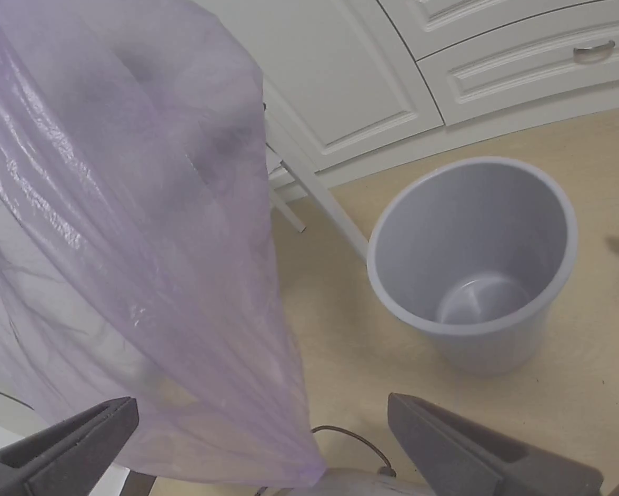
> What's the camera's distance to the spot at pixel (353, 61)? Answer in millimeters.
roughly 574 mm
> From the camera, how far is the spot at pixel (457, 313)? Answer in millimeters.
roughly 453 mm
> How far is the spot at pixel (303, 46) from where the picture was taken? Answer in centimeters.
roughly 56.4 cm
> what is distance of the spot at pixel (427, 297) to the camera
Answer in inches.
roughly 17.4 in
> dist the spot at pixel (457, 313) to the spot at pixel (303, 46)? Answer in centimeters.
roughly 64.5 cm
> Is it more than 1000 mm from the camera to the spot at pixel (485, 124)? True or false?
false
